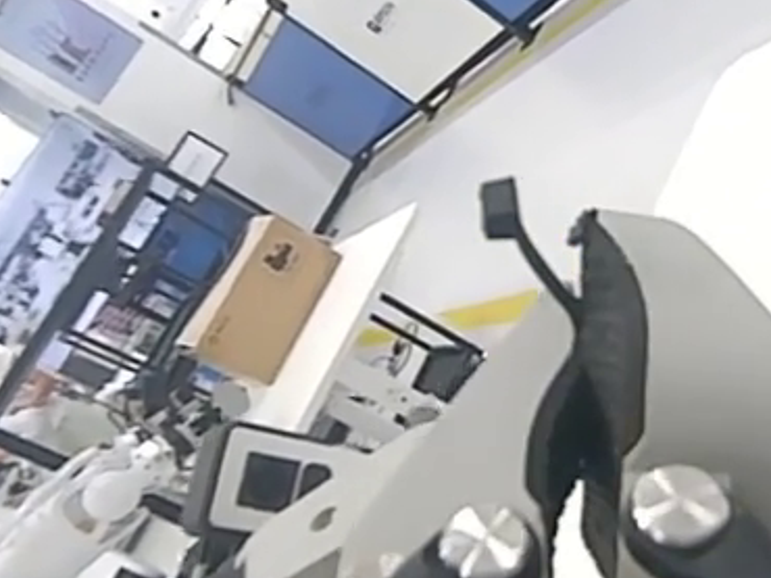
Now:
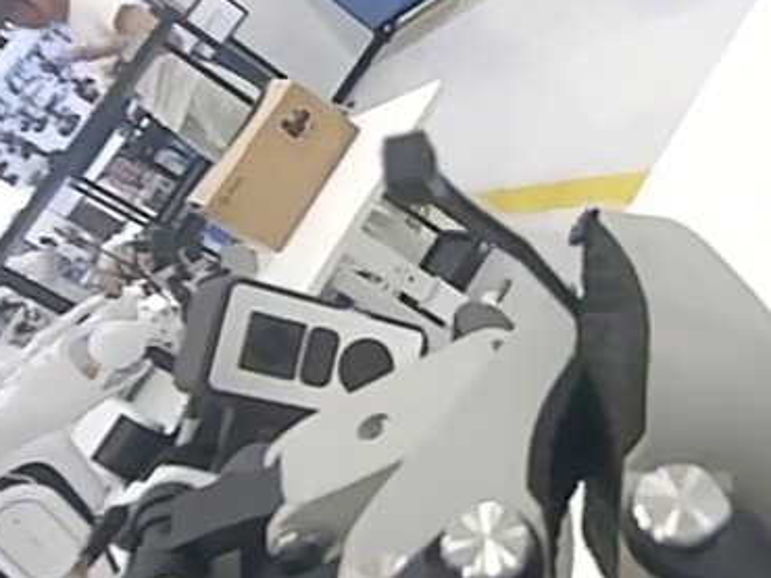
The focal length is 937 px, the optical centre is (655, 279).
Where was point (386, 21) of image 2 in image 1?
[363, 150]
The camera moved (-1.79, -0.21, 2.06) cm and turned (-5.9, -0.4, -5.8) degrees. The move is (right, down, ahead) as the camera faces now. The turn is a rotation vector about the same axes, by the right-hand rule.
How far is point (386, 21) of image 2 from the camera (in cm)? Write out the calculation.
Match in image 1: (363, 150)
Lens distortion: small
With the camera's turn undone = (363, 150) rotated by (5.9, 0.4, 5.8) degrees = (384, 21)
Shift in x = 384 − 386 = -2 px, too small to triangulate
Depth ≈ 485.5 cm
